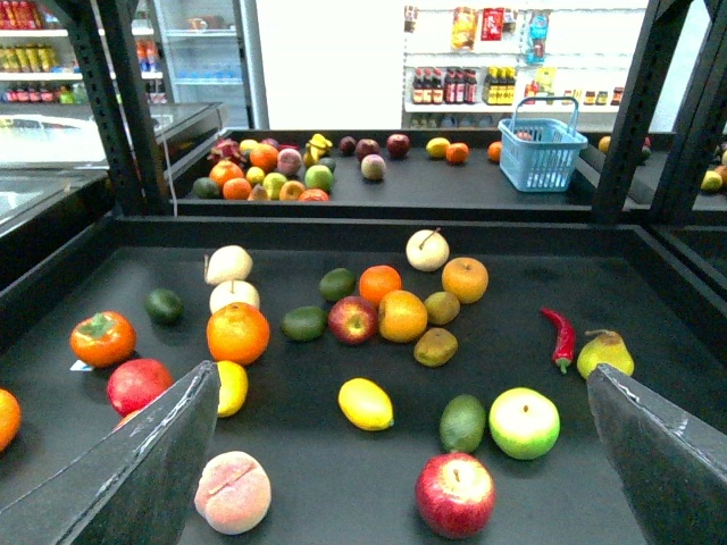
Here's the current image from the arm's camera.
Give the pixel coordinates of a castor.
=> I can't spot any castor.
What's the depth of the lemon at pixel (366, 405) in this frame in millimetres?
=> The camera is 602 mm from the lemon at pixel (366, 405).
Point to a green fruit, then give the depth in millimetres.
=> (462, 422), 571 mm
